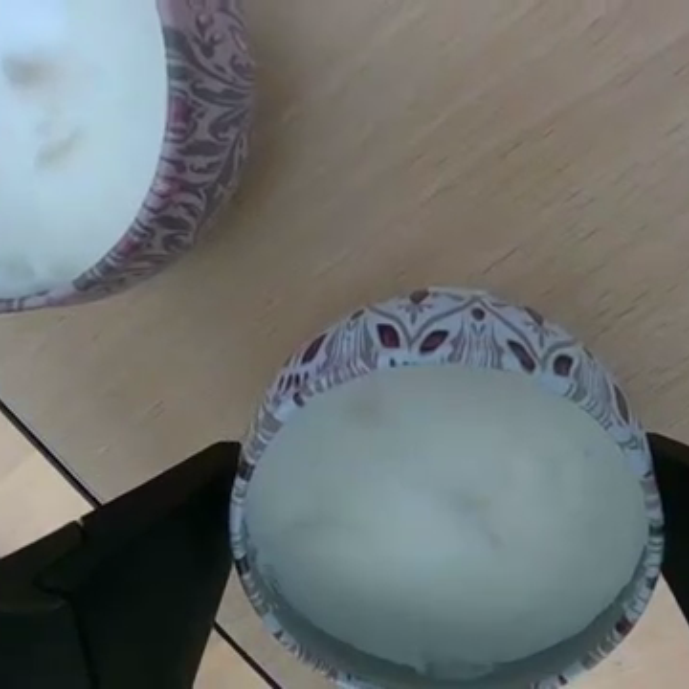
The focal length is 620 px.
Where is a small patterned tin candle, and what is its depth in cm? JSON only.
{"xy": [443, 510], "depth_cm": 8.7}
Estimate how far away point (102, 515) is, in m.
0.076
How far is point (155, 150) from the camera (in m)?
0.069
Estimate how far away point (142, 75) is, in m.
0.067
